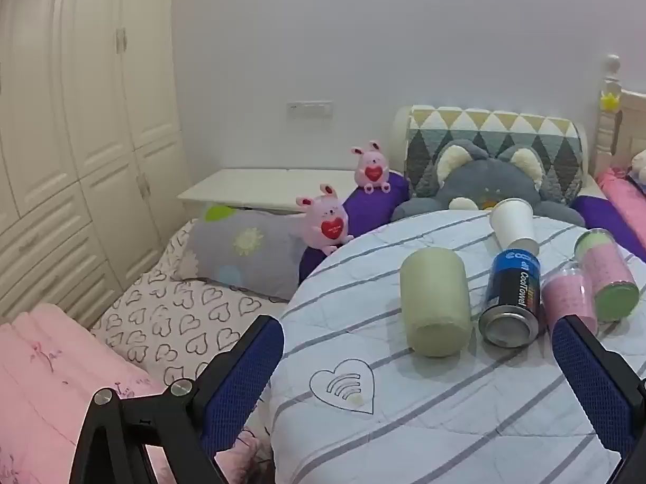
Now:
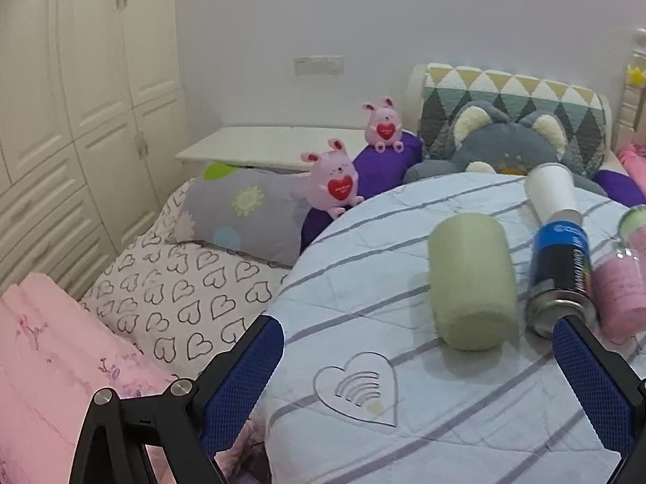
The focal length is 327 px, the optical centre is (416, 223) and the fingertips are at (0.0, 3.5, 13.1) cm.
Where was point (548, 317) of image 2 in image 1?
[499, 328]
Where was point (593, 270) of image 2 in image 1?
[541, 288]
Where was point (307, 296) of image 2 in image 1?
[303, 318]
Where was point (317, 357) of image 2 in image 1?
[312, 363]
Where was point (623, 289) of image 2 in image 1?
[565, 303]
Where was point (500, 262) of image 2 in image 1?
[457, 286]
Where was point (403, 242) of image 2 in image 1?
[383, 273]
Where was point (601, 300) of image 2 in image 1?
[548, 313]
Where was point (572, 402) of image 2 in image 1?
[522, 397]
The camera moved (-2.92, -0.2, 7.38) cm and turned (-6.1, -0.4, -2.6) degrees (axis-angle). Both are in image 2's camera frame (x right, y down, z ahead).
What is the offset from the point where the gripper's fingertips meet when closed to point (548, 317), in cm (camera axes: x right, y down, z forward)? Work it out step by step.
Match in image 1: (499, 328)
Lens distortion: too large to triangulate
Depth by eye: about 24.8 cm
Right of the camera: about 11.0 cm
Down from the camera: about 7.8 cm
From the fingertips = (right, down, depth) - fingertips = (11.0, 7.8, 24.8) - (0.0, 3.5, 13.1) = (11.0, 4.3, 11.7) cm
Between the fingers? no
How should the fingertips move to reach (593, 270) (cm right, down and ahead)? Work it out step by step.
Match in image 1: (541, 288)
Lens distortion: too large to triangulate
Depth by eye: about 28.8 cm
Right of the camera: about 17.7 cm
Down from the camera: about 4.6 cm
From the fingertips = (right, down, depth) - fingertips = (17.7, 4.6, 28.8) - (0.0, 3.5, 13.1) = (17.7, 1.1, 15.7) cm
Between the fingers? no
